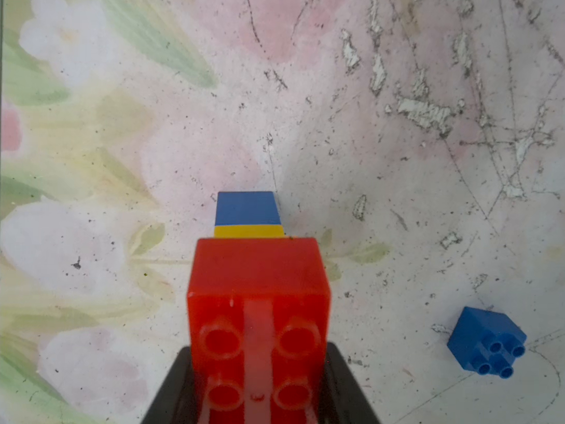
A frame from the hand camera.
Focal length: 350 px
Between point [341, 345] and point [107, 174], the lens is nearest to point [107, 174].
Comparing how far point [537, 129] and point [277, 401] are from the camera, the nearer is point [277, 401].
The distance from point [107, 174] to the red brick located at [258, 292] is 14 cm.
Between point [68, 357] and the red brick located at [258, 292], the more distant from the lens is point [68, 357].
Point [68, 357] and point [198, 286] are 21 cm apart.
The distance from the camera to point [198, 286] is 8 cm.
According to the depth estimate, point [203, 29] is 16 cm from the camera.
